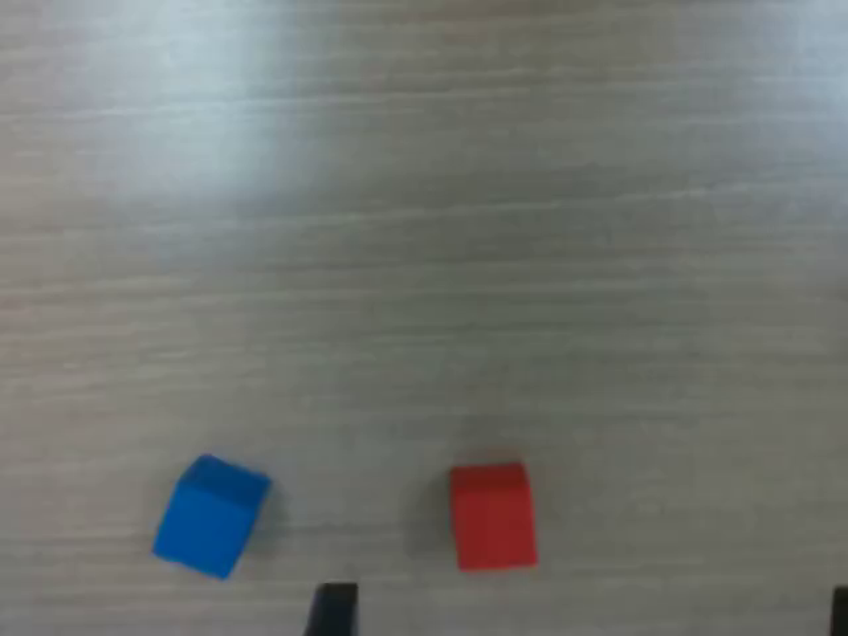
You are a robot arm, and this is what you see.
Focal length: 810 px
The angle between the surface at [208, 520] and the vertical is 87 deg.
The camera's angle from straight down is 8 deg.
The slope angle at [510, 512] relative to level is 1 deg.
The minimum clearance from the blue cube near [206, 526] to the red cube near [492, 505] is 60 mm.
